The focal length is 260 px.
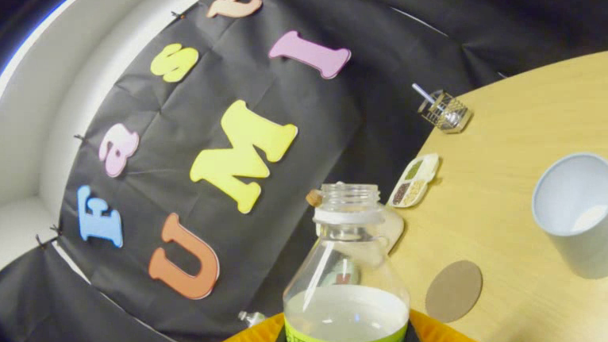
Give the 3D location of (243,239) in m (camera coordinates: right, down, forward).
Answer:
(-0.212, 0.255, 0.824)

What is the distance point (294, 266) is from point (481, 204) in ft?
2.086

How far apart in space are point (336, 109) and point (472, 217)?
597 mm

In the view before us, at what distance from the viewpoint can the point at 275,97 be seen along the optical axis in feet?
2.818

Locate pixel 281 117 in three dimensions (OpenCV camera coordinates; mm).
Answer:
(-81, -210, 849)

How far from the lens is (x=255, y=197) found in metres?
0.834

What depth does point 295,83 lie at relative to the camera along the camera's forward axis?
84.8cm

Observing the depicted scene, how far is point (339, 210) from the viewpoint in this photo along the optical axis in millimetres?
106

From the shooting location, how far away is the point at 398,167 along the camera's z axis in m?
0.787

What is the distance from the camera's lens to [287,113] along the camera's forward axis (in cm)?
84.6

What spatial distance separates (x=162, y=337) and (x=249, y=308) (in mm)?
422

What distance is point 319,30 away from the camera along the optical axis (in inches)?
33.90

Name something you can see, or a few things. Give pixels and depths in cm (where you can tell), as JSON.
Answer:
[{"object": "uncapped clear plastic bottle", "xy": [345, 316]}, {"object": "round brown coaster", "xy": [453, 290], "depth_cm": 26.7}]

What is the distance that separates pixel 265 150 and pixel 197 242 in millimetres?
449

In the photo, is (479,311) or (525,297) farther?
(479,311)

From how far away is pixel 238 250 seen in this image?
821 mm

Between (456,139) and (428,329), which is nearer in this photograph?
(428,329)

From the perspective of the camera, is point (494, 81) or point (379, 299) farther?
point (494, 81)
